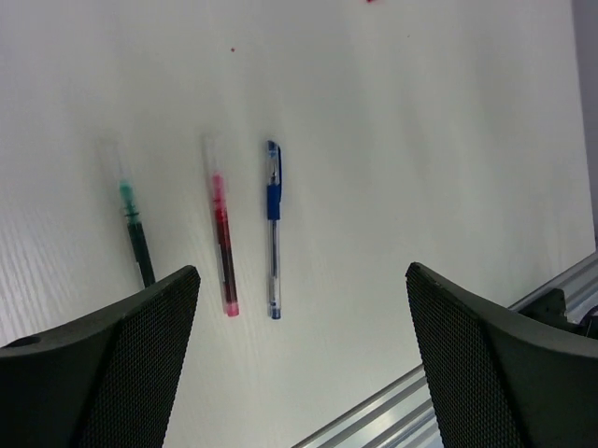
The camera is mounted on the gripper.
Checking: how far is the surface at (38, 156) from my camera right now?
=> The depth is 231mm.
Measure the straight-line distance from the surface at (38, 156) to the surface at (18, 312).
=> Approximately 99mm.
Let me know the depth of the surface at (18, 312).
=> It's 228mm away.
